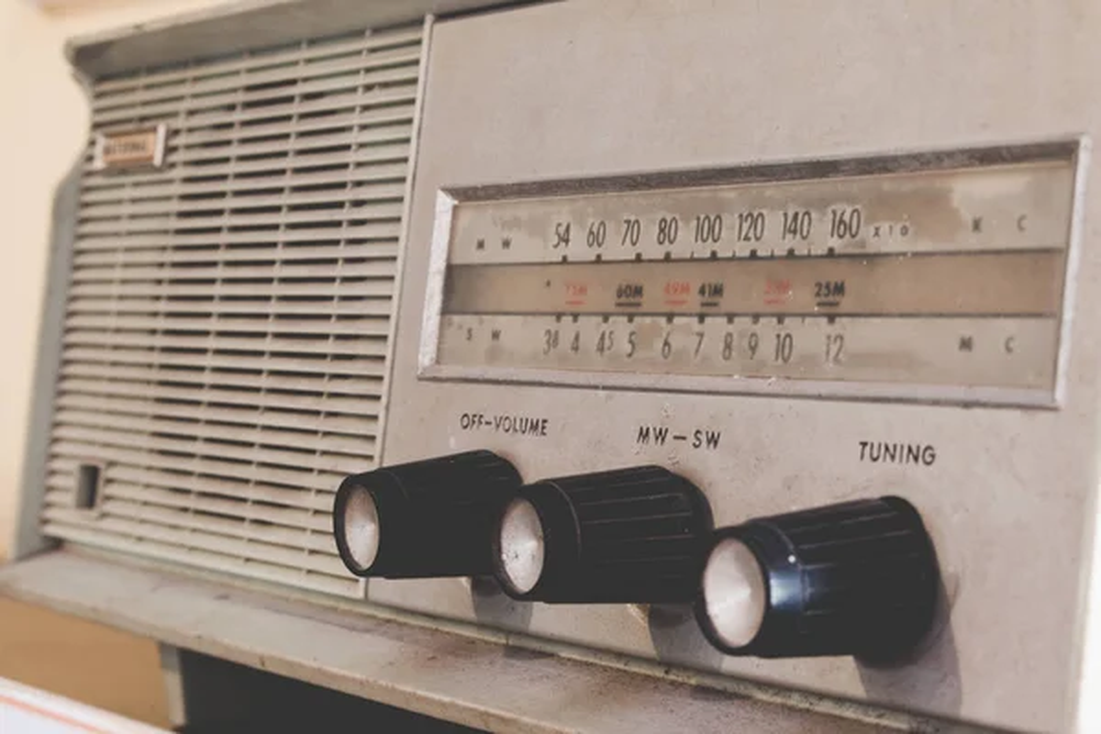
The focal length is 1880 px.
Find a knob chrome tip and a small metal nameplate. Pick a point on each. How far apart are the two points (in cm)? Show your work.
Knob chrome tip: at (734, 593), depth ≈ 25.5 cm
Small metal nameplate: at (131, 149), depth ≈ 39.7 cm
Difference across the image ≈ 13.7 cm
Depth difference = 39.7 − 25.5 = 14.2 cm
Distance = √(difference across the image² + depth difference²) = √(13.7² + 14.2²) = 19.7 cm
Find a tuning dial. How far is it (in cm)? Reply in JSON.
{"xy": [821, 582], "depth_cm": 25.2}
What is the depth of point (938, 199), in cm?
27.4
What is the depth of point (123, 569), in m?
0.38
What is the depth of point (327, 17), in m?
0.36
